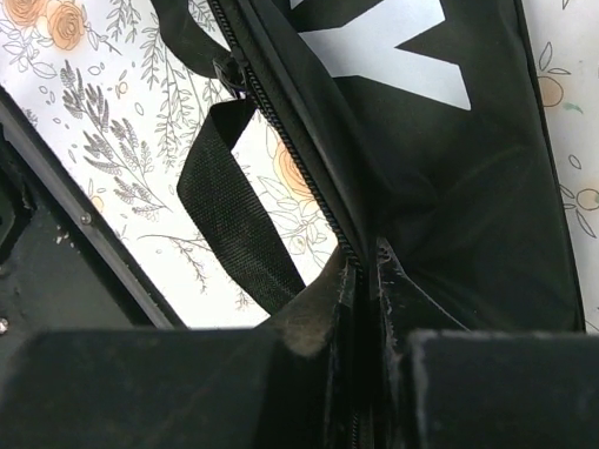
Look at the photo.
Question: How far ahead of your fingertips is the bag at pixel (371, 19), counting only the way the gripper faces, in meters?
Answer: around 0.063 m

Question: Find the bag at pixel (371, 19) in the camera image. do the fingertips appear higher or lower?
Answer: lower

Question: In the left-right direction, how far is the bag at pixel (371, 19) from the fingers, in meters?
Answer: right: 0.003 m

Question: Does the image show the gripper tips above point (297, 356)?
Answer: yes

